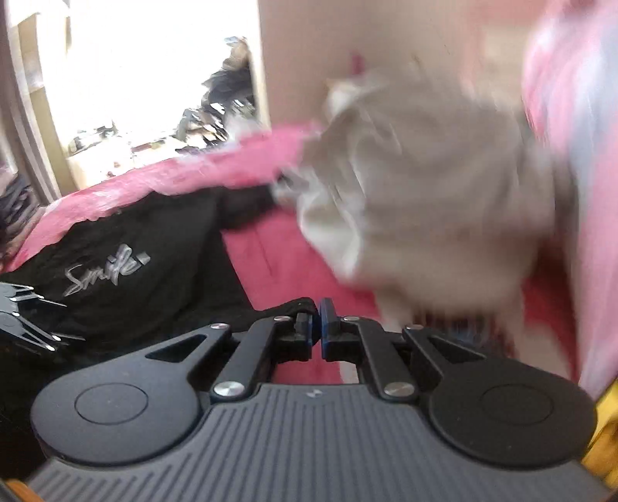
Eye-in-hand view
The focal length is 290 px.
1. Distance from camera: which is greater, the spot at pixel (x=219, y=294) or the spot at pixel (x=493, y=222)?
spot at pixel (x=219, y=294)
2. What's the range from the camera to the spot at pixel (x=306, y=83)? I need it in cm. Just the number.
155.9
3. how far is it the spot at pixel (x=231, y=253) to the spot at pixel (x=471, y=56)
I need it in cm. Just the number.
123.5
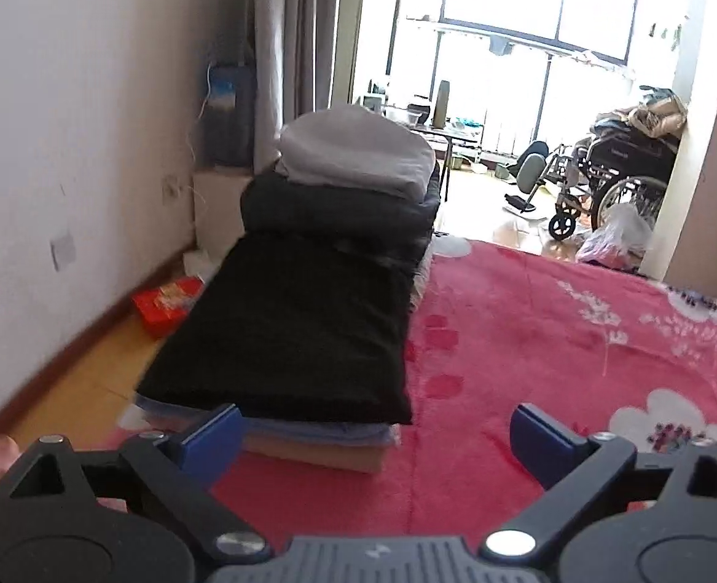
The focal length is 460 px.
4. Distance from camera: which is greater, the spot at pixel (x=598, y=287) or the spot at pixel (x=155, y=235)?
spot at pixel (x=155, y=235)
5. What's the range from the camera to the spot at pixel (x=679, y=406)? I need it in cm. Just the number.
52.1
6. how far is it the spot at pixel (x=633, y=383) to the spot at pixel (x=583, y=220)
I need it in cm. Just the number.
207.3
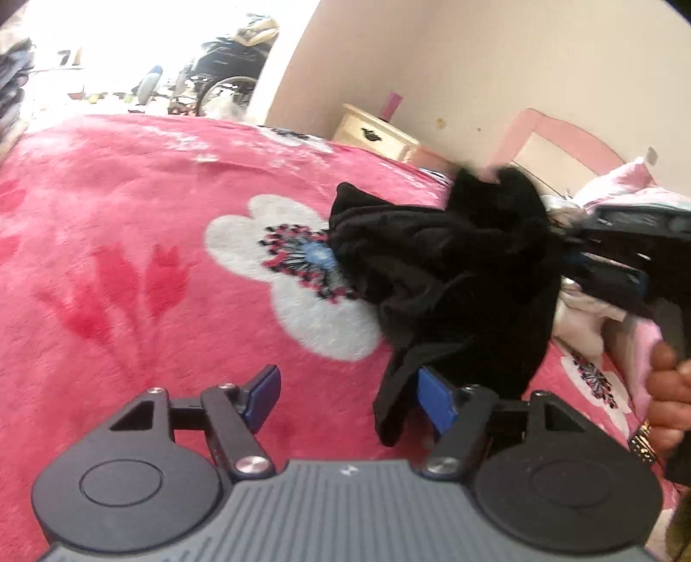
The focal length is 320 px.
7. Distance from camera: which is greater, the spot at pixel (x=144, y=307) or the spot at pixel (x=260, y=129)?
spot at pixel (x=260, y=129)
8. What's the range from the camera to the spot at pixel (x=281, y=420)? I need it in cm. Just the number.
17.8
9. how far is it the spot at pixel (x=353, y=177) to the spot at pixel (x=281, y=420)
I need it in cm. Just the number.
56.1
